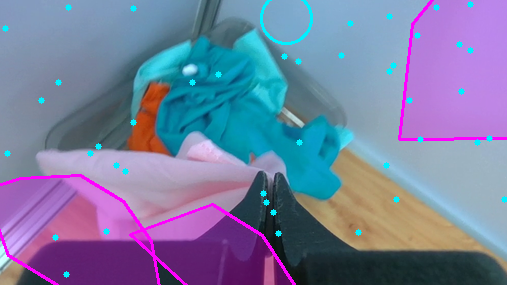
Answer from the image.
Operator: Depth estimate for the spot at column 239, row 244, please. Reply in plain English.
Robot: The distance from the camera to the spot at column 239, row 244 is 7.4 cm.
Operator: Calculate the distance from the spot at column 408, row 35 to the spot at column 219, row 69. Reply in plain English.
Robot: The spot at column 219, row 69 lies at a distance from the spot at column 408, row 35 of about 30.6 cm.
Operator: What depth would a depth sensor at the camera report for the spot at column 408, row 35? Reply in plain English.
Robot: The camera's distance to the spot at column 408, row 35 comes out to 49.3 cm.
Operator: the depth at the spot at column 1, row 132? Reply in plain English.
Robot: From the viewpoint of this photo, the spot at column 1, row 132 is 36.2 cm away.
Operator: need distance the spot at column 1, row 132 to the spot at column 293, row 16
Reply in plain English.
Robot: Going straight from the spot at column 1, row 132 to the spot at column 293, row 16 covers 44.9 cm.
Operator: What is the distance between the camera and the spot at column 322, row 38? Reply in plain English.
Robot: The spot at column 322, row 38 has a depth from the camera of 57.7 cm.
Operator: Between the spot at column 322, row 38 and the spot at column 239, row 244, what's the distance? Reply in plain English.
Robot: The segment joining the spot at column 322, row 38 and the spot at column 239, row 244 has a length of 55.8 cm.
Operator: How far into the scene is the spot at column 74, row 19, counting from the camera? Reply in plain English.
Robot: In camera coordinates, the spot at column 74, row 19 has a depth of 35.6 cm.
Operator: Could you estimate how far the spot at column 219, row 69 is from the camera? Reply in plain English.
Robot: The spot at column 219, row 69 has a depth from the camera of 56.7 cm.
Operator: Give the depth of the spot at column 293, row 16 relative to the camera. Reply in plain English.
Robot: Along the camera's viewing axis, the spot at column 293, row 16 is 57.4 cm out.
